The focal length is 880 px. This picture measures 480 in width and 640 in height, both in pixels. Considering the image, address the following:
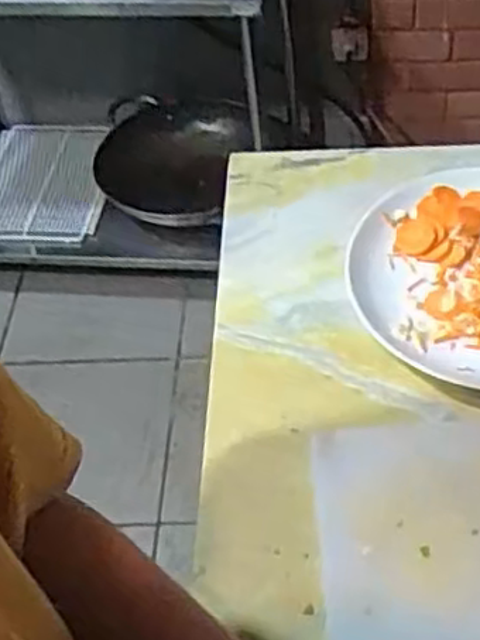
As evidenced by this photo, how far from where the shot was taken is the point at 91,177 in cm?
209.1

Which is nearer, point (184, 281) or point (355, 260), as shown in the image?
point (355, 260)

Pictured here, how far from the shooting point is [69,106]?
220.6 centimetres

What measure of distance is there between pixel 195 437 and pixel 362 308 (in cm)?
119.7

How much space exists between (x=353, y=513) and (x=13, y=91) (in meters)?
1.80

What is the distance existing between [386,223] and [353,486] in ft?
0.92

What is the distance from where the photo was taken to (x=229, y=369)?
75.1 cm

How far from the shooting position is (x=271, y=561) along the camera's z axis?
631 mm

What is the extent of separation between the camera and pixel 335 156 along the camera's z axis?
927 mm

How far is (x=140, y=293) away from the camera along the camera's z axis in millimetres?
2021

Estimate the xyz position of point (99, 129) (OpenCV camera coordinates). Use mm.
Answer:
(-333, -455, 2158)

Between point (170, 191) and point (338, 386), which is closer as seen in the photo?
point (338, 386)

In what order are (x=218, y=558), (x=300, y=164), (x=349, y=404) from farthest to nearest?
(x=300, y=164) > (x=349, y=404) > (x=218, y=558)

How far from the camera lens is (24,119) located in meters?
2.23

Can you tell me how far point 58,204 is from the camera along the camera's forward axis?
2.11 m

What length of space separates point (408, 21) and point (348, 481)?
1.40 metres

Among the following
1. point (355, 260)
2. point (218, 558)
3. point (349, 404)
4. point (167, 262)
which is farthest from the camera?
point (167, 262)

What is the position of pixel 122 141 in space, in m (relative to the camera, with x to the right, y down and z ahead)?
(-0.279, -0.424, 2.152)

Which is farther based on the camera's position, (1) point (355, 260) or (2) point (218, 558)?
(1) point (355, 260)

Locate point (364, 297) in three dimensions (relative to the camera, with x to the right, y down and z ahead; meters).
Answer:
(0.113, -0.020, 0.787)

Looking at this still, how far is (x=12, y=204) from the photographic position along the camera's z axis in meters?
2.19

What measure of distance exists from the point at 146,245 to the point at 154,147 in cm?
27.9

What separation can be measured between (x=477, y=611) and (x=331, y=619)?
99 millimetres
